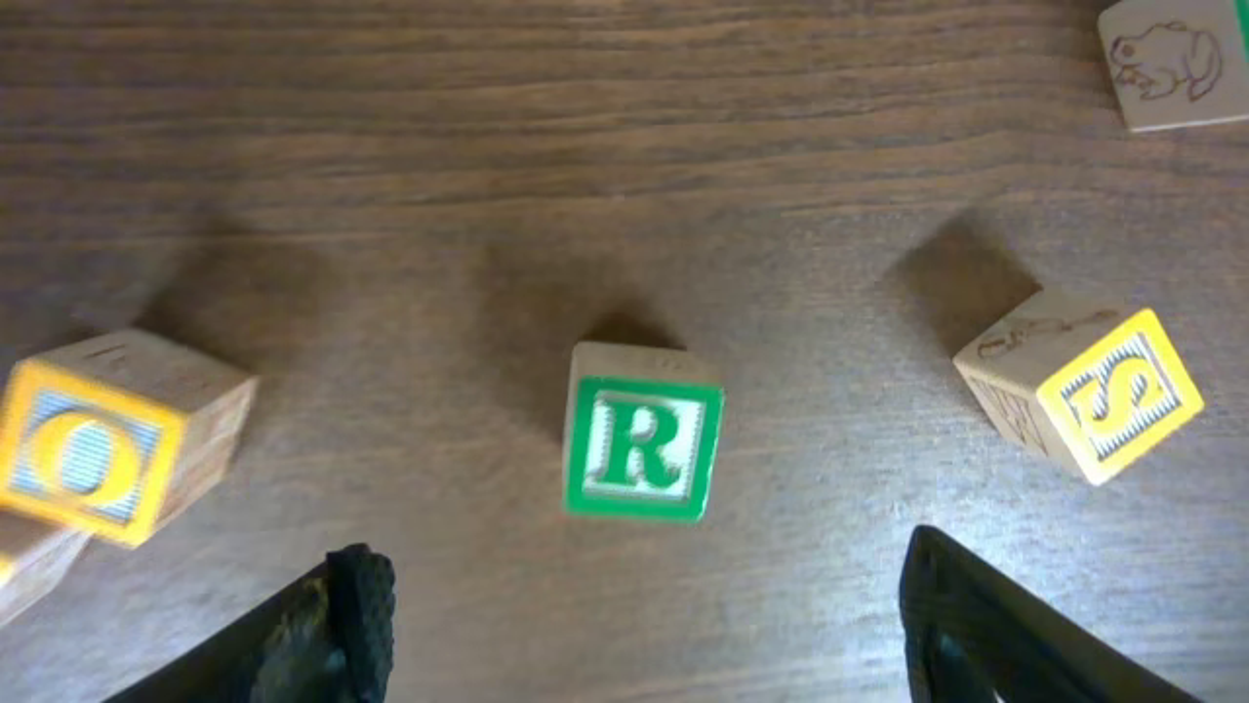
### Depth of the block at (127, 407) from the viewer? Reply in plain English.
Depth: 12.1 cm.

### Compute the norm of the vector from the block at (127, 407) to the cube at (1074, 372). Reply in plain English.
They're about 19.6 cm apart.

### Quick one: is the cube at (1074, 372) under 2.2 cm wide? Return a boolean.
False

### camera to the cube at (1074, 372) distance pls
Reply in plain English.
Its depth is about 13.8 cm.

